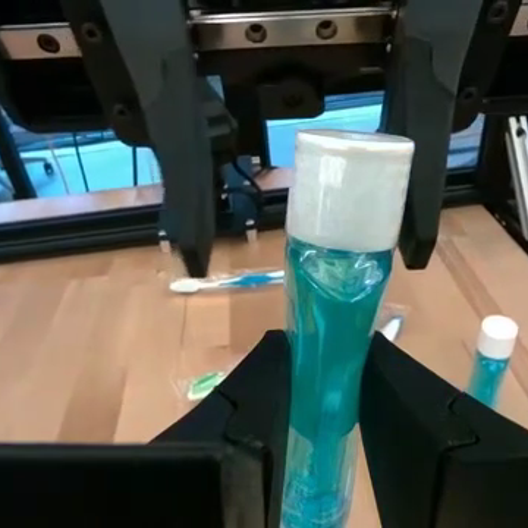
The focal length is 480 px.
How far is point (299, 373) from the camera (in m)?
0.095
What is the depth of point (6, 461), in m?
0.035
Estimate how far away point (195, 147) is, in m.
0.101
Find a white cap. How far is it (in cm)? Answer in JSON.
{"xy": [497, 336], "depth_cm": 30.9}
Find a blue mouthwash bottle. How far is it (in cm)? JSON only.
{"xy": [351, 181], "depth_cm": 8.3}
